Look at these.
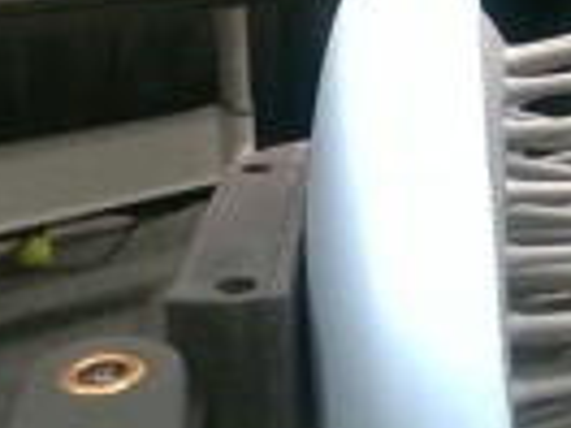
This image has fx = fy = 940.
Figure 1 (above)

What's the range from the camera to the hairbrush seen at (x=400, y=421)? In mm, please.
approx. 76 millimeters
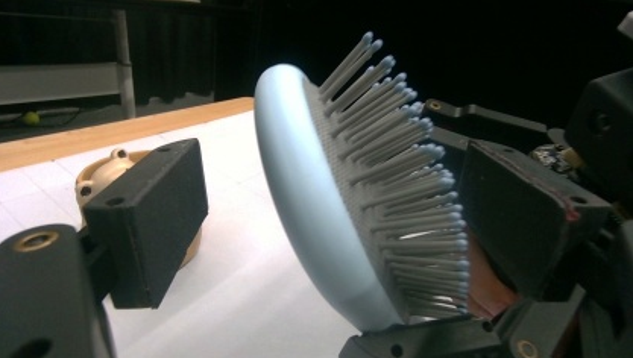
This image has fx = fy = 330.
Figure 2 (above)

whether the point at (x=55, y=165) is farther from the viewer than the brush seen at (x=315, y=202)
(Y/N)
Y
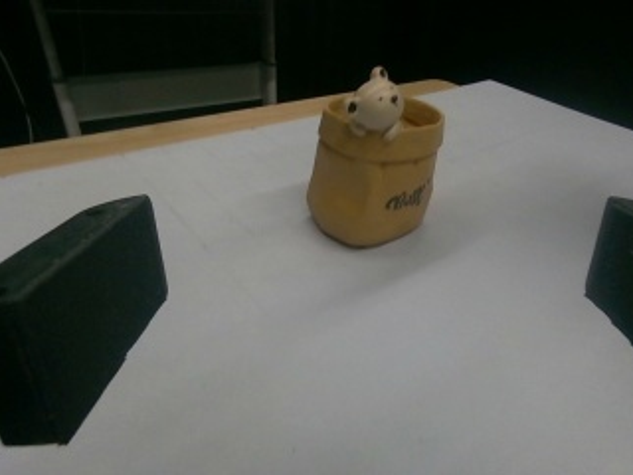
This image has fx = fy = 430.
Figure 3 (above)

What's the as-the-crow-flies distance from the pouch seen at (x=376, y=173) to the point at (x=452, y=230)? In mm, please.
approx. 87 millimeters
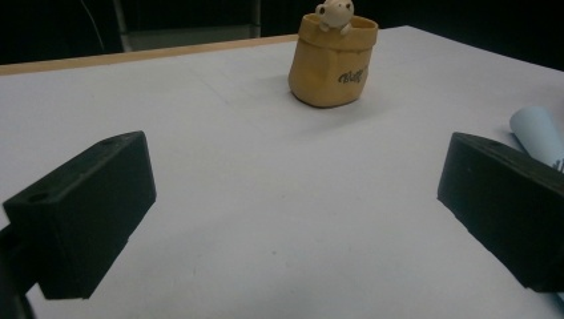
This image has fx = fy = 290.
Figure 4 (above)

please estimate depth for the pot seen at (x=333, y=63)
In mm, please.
approx. 270 millimeters
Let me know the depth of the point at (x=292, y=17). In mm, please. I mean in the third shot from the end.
approx. 1453 millimeters
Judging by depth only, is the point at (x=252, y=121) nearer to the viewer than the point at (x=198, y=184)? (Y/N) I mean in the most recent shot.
N
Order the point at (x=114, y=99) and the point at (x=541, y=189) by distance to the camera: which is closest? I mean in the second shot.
the point at (x=541, y=189)
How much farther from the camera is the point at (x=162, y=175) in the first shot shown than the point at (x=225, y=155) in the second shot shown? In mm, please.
1413 millimeters
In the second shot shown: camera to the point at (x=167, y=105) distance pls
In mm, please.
approx. 2288 millimeters
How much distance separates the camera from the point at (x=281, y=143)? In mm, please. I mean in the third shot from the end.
approx. 66 millimeters
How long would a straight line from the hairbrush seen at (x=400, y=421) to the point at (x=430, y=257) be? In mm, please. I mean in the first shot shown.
approx. 14 millimeters
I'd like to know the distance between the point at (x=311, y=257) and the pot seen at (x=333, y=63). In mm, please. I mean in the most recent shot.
approx. 185 millimeters
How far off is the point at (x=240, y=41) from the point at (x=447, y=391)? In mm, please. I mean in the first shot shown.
approx. 1695 millimeters
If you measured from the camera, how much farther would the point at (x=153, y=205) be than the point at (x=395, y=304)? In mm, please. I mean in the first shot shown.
approx. 2205 millimeters
